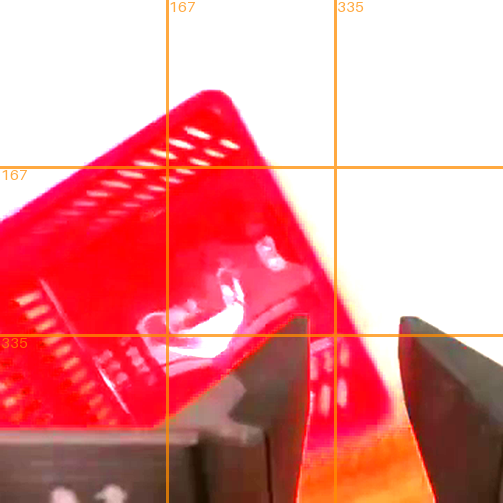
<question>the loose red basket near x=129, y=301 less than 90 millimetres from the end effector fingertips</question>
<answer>no</answer>
